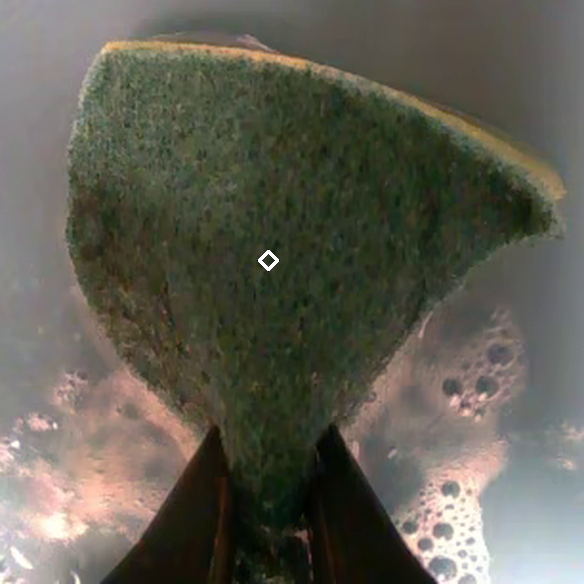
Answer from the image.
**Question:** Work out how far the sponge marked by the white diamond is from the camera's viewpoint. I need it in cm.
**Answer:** 8.3 centimeters

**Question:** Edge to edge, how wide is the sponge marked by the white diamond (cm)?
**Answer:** 6.1 centimeters

